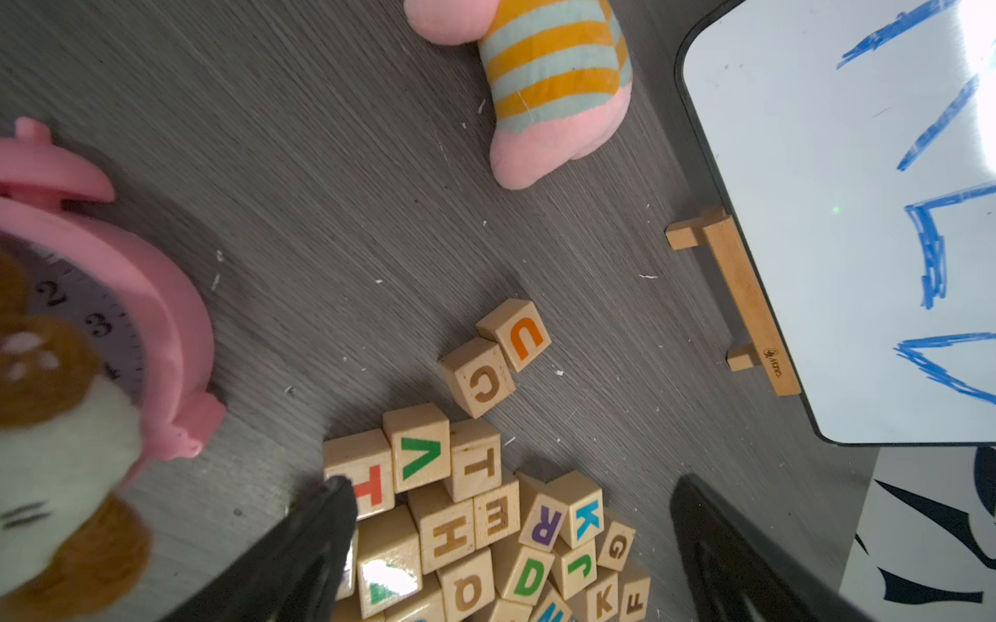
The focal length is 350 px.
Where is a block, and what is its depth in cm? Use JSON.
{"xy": [416, 428], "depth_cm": 17.3}
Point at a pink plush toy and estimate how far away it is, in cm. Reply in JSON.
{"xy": [555, 57], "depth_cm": 16.1}
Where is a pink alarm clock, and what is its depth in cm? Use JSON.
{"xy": [109, 283], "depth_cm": 11.2}
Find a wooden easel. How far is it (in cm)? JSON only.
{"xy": [710, 229], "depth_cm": 26.3}
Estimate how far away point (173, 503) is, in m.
0.150
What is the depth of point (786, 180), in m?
0.246
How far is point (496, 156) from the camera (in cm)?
19.7
